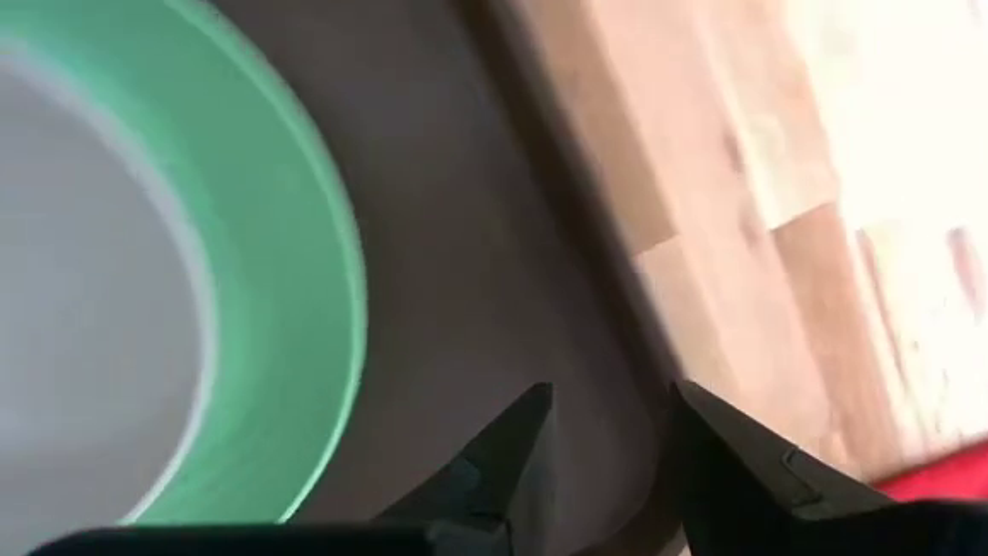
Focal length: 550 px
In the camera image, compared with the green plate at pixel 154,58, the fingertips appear lower.
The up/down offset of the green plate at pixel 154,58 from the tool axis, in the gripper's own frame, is 70 mm up.
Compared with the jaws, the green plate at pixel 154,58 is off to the left.
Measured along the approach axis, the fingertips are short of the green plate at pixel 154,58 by 119 mm.
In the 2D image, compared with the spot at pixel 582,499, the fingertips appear higher.
